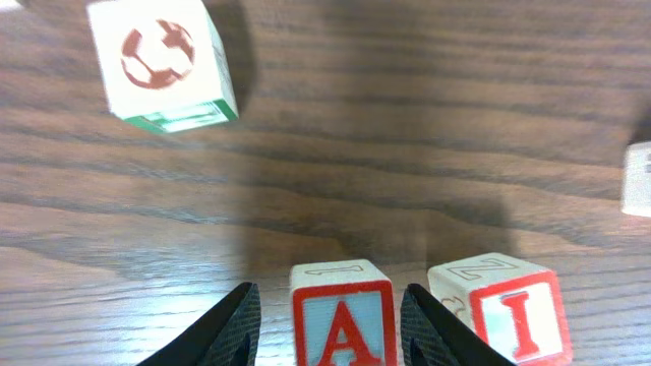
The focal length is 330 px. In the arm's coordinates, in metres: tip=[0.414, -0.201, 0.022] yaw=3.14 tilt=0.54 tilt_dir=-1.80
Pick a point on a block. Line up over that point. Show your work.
Block: at (342, 291)
Going straight down, the gripper lands at: (324, 300)
Offset right in the picture ≈ 0.005 m
Offset up in the picture ≈ 0.002 m
Picture right, in the arm's axes = (cos(yaw), sin(yaw)) = (cos(3.14), sin(3.14)) = (-1.000, 0.002)
Picture up, in the arm's axes = (-sin(yaw), cos(yaw)) = (-0.002, -1.000)
Move = offset right × picture right + offset up × picture up = 0.005 × (-1.000, 0.002) + 0.002 × (-0.002, -1.000) = (-0.005, -0.002) m
New position = tip + move = (0.414, -0.201) + (-0.005, -0.002) = (0.409, -0.203) m
Distance to move = √((-0.005)² + (-0.002)²) = 0.005 m
Lined up to begin with (within 0.02 m)? 0.005 < 0.02, so yes
